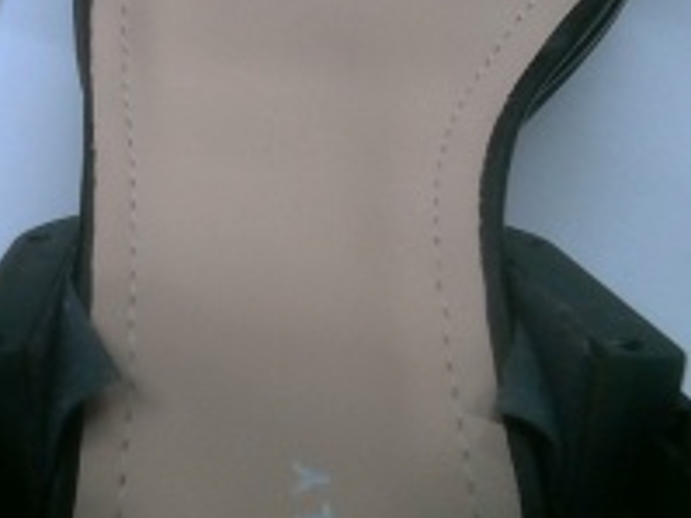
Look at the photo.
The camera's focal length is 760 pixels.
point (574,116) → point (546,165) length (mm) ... 23
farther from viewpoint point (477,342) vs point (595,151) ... point (595,151)
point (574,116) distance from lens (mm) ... 308
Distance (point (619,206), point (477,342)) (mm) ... 226
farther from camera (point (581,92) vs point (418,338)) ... point (581,92)
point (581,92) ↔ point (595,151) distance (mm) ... 24
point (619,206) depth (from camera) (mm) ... 305
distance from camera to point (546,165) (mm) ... 303
